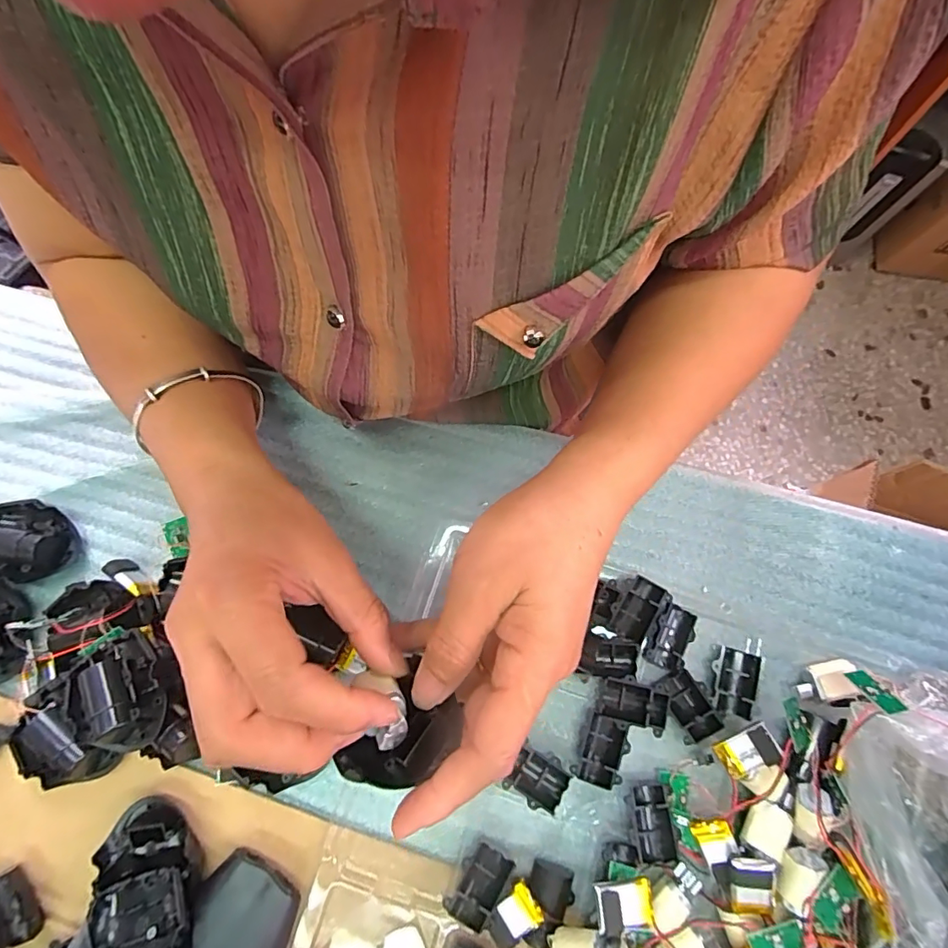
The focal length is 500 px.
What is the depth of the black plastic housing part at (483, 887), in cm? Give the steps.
Endpoints: (499, 850), (459, 922)
Real span ~ 4.5 cm
Apparent span = sqrt((499 - 459)**2 + (922 - 850)**2) = 82 px
Distance = focal length * real span / apparent span = 500 * 4.5 / 82 = 27.4 cm
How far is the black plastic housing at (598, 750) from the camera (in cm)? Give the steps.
Endpoints: (611, 717), (589, 783)
Real span ~ 4.0 cm
Apparent span = sqrt((611 - 589)**2 + (783 - 717)**2) = 70 px
Distance = focal length * real span / apparent span = 500 * 4.0 / 70 = 28.6 cm
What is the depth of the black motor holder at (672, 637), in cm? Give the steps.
Endpoints: (685, 609), (657, 667)
Real span ~ 3.9 cm
Apparent span = sqrt((685 - 657)**2 + (667 - 609)**2) = 64 px
Distance = focal length * real span / apparent span = 500 * 3.9 / 64 = 30.5 cm
